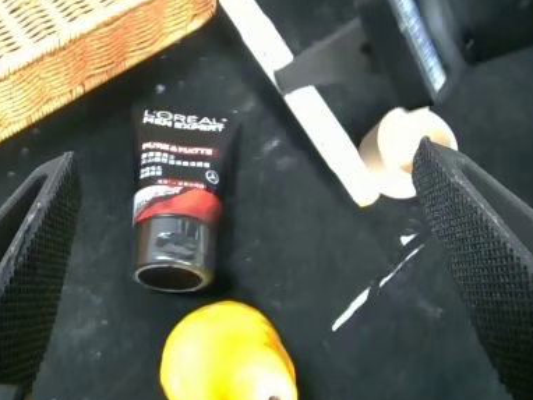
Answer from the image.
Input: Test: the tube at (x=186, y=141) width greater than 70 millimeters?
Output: no
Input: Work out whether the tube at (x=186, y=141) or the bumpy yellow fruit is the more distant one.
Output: the tube
